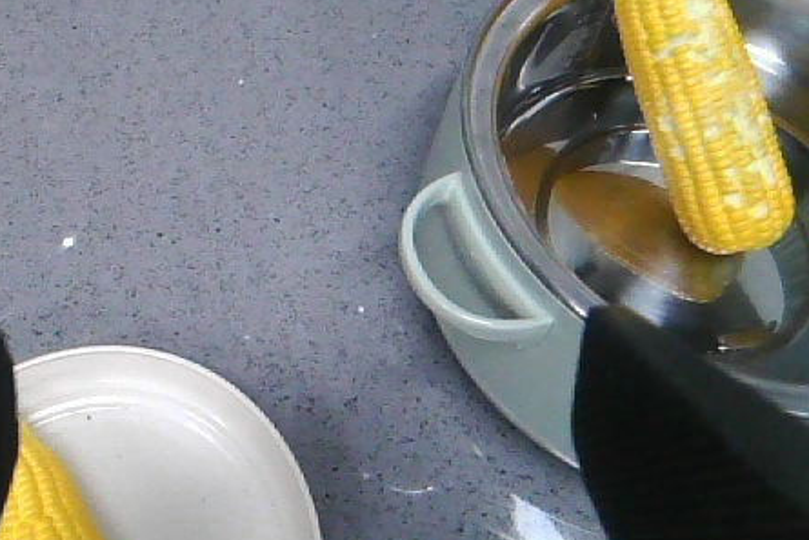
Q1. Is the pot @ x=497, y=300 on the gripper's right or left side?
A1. It's right for the pot @ x=497, y=300.

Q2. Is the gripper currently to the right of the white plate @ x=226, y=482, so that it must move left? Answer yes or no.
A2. yes

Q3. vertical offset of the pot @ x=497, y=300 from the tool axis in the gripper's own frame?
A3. Go 110 millimeters down.

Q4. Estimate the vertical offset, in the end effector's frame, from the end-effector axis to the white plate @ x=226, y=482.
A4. 200 millimeters down in the tool frame.

